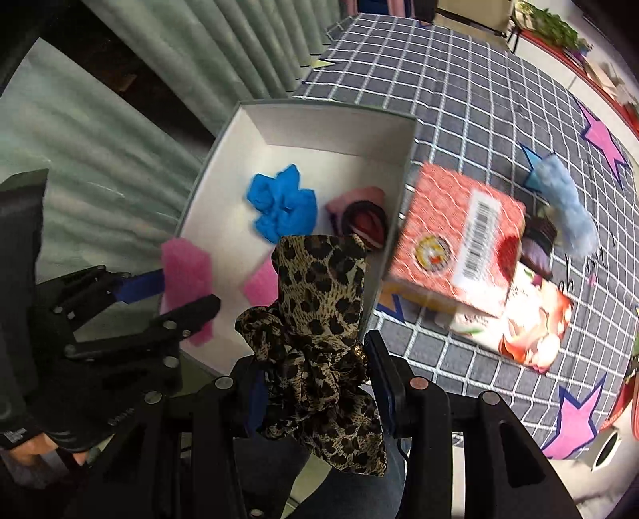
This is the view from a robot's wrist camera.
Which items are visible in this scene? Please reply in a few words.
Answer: Gripper, open box, fabric accessories, patterned carton, grid cloth, curtain, plant.
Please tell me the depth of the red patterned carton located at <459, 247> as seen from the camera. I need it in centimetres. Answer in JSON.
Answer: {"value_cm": 12.3}
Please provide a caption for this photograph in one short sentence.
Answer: A black robotic gripper handles patterned fabric above an open box beside a grid-patterned cloth.
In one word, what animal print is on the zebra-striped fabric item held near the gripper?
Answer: Leopard
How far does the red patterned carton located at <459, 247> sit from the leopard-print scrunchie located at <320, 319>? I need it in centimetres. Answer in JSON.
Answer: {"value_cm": 9.1}
